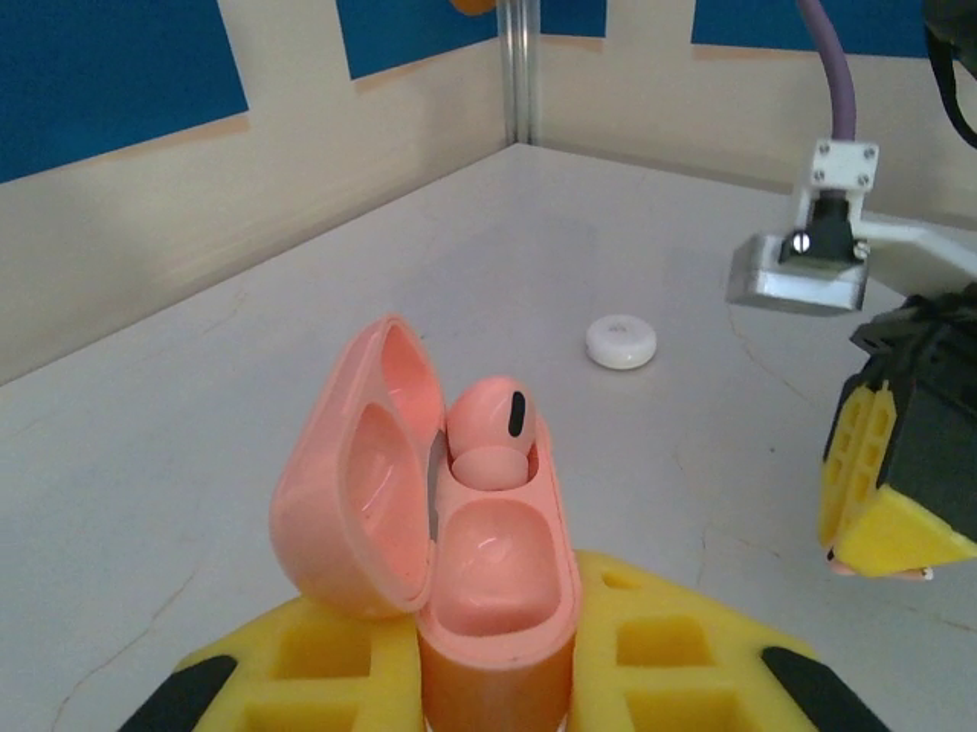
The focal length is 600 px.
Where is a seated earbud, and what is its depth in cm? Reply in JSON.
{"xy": [493, 418], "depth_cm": 9.6}
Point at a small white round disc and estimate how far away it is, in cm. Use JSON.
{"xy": [622, 342], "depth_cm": 41.2}
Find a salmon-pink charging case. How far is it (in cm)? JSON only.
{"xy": [490, 587], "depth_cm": 7.5}
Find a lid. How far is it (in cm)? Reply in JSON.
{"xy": [351, 537], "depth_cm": 6.2}
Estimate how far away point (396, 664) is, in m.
0.06
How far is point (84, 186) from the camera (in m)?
0.48
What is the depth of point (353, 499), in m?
0.07
